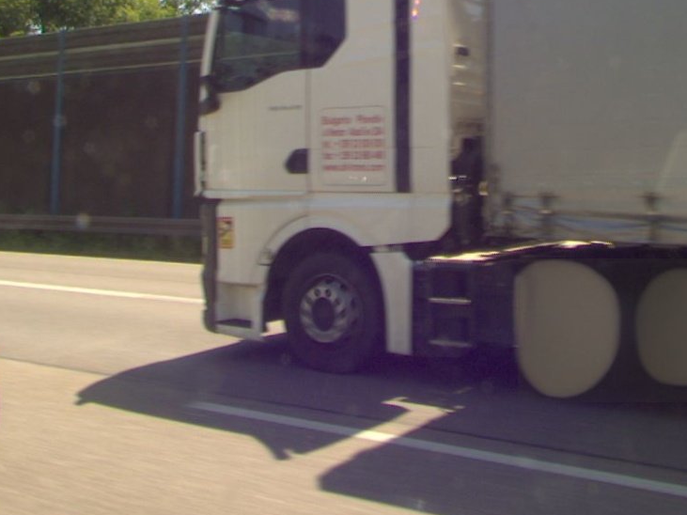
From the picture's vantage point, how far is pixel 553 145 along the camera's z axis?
5980 millimetres

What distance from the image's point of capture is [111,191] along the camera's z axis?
21024mm

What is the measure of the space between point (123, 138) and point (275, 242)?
1428cm

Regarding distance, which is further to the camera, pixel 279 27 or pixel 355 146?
pixel 279 27

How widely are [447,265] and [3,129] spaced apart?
1924 cm

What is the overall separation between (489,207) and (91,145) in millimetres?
16693

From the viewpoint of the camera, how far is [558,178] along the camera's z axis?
19.6 feet

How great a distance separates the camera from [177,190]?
785 inches

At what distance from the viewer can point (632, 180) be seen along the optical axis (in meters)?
5.71

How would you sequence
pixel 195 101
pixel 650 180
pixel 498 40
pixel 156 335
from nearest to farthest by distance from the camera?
1. pixel 650 180
2. pixel 498 40
3. pixel 156 335
4. pixel 195 101

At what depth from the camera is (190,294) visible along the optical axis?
11971 mm

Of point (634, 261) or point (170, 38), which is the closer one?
point (634, 261)

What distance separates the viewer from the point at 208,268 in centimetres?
1567

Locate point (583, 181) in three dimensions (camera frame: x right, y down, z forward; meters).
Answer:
(1.56, -0.47, 5.94)

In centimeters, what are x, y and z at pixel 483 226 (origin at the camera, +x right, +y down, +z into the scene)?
(97, -21, 635)

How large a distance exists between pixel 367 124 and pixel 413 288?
1212mm

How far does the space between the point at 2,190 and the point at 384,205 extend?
18.6 metres

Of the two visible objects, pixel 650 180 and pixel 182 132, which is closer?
pixel 650 180

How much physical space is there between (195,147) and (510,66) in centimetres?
1310

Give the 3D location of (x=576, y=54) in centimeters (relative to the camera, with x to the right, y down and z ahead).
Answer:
(150, -125, 581)

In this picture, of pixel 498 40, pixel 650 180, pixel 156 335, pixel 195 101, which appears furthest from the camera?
pixel 195 101

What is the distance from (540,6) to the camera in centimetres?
593

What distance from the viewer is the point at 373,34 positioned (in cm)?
682
